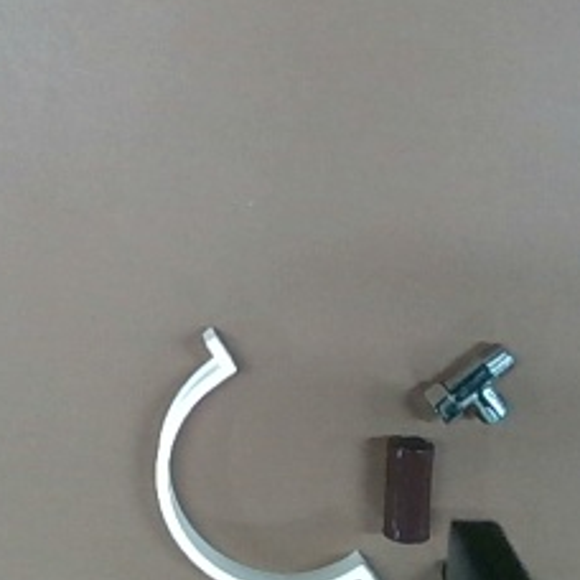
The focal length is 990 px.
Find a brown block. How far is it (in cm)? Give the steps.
Position in the image: (413, 492)
Opposite edges: (405, 438), (405, 543)
Size in pixels = 543 - 438 = 105 px
Real size ≈ 6.5 cm
Depth = focal length · real size / size in pixels = 990 · 6.5 / 105 = 61.3 cm
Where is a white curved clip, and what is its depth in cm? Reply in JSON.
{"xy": [169, 476], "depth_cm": 62.8}
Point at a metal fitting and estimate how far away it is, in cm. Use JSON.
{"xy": [474, 390], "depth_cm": 61.0}
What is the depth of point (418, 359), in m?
0.627
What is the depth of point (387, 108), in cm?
61.5
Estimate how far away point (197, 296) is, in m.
0.621
